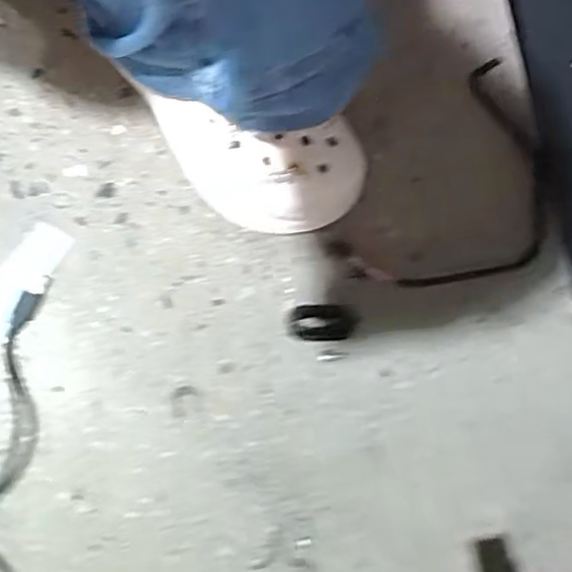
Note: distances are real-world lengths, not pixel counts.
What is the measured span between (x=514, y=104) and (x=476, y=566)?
34.1 centimetres

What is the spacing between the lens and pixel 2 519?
1.478ft

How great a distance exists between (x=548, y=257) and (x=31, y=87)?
43.3 cm

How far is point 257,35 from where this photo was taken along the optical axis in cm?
30.0

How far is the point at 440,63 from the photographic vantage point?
0.52 m

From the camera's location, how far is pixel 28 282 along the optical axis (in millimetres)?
464

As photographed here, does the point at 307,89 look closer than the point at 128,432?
Yes

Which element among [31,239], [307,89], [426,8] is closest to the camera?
[307,89]

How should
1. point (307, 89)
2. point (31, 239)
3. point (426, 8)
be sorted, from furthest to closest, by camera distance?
point (426, 8) → point (31, 239) → point (307, 89)

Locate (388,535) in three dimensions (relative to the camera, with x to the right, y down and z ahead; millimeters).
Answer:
(65, 160, 496)

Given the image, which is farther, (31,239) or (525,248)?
(525,248)

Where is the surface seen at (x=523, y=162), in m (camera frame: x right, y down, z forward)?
(0.190, -0.106, 0.525)

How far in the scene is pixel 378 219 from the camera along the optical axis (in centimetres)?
50.3

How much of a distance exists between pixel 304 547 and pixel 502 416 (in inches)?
6.71

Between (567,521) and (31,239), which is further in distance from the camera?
(567,521)

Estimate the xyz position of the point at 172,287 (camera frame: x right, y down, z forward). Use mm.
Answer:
(-89, -3, 485)

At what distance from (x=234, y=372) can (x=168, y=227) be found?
0.12m

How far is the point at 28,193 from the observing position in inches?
18.49

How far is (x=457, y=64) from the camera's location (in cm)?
52.3

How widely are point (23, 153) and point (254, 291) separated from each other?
214 millimetres

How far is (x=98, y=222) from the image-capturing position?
47.6cm

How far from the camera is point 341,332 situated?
1.630 ft

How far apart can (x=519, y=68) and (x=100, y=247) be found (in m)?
0.38
